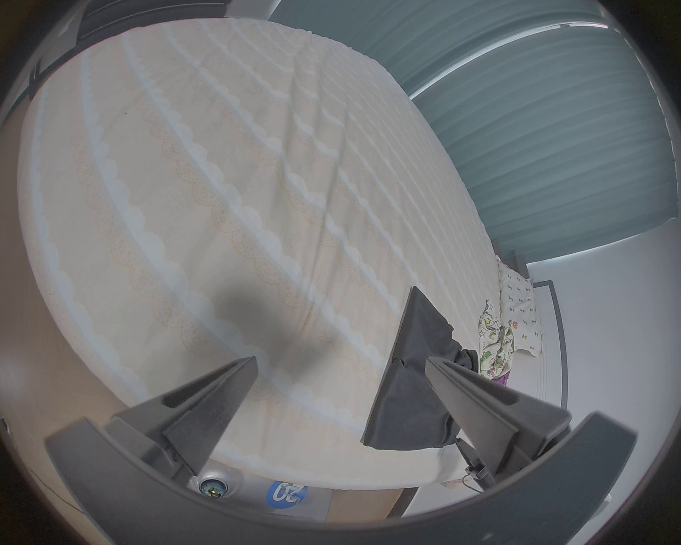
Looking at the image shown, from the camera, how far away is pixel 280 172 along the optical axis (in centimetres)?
17.2

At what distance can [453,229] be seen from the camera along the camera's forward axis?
1.690 ft

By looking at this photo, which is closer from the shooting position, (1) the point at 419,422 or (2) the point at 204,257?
(2) the point at 204,257

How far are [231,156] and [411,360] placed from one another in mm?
311

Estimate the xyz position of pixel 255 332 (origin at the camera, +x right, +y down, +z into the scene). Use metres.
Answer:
(-0.065, 0.047, 0.132)

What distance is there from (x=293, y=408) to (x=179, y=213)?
0.602 feet

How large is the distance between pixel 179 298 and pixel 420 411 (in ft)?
1.046

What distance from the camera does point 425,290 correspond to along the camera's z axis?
31.1 centimetres

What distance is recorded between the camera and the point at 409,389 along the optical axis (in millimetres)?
208

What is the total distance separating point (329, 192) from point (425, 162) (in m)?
0.496

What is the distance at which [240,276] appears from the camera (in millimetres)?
134

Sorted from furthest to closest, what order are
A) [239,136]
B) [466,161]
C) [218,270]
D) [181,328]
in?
[466,161], [239,136], [218,270], [181,328]

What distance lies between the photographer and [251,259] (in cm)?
14.2

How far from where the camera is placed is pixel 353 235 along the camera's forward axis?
0.728ft

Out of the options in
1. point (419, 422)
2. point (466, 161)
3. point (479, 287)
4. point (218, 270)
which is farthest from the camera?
point (466, 161)

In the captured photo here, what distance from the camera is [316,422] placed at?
0.141 m

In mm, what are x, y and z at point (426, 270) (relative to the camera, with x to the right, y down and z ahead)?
(164, -3, 327)

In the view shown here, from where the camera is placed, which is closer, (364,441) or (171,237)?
(171,237)

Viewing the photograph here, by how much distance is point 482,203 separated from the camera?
4.132ft

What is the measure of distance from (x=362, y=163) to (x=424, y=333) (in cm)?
28.3

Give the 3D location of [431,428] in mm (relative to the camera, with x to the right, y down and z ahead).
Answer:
(160, 269, 236)

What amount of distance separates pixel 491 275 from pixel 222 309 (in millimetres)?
1238

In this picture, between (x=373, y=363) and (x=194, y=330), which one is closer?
(x=194, y=330)
